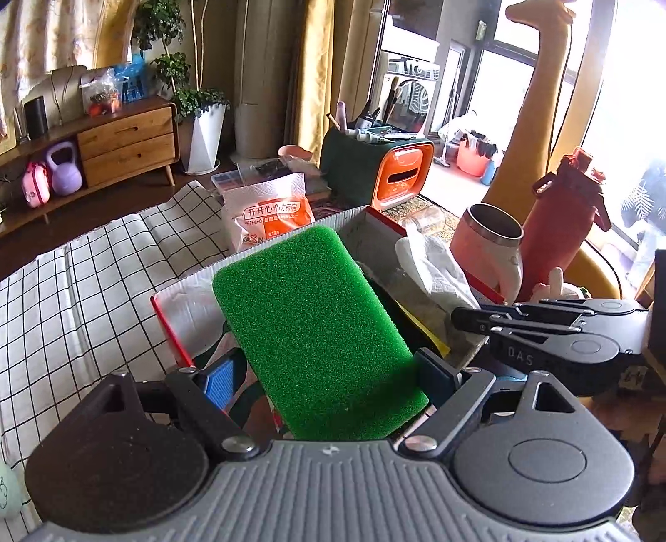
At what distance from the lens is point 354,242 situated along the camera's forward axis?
40.8 centimetres

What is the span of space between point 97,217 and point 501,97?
313.3 centimetres

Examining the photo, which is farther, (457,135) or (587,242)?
(457,135)

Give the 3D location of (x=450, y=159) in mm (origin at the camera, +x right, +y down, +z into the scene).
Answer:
(1051, -1028, 2449)

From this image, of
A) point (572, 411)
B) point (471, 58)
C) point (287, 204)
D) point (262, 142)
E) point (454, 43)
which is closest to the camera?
point (572, 411)

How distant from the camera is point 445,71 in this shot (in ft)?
6.47

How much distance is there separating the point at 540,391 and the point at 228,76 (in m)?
1.93

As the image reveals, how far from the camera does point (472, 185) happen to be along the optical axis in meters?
2.23

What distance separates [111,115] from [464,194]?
228.9cm

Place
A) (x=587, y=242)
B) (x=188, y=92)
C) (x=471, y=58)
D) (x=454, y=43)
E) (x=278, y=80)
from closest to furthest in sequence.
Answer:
(x=587, y=242) → (x=188, y=92) → (x=278, y=80) → (x=454, y=43) → (x=471, y=58)

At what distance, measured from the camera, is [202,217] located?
49.7cm

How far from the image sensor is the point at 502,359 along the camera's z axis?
6.28 inches

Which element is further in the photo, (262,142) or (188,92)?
(262,142)

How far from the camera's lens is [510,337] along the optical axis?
0.15 m

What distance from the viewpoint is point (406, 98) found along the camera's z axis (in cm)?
180.5

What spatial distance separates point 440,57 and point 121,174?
7.406 feet

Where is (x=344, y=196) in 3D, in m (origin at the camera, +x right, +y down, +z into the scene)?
(0.025, -0.149, 0.565)

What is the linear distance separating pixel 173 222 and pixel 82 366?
0.968 feet

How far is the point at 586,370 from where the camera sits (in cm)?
10.9

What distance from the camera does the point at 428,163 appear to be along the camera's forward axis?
0.59 metres

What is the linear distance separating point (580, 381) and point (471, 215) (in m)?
0.28

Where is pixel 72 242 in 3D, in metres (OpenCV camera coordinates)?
(-0.468, -0.064, 0.419)

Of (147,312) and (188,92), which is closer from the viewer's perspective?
(147,312)
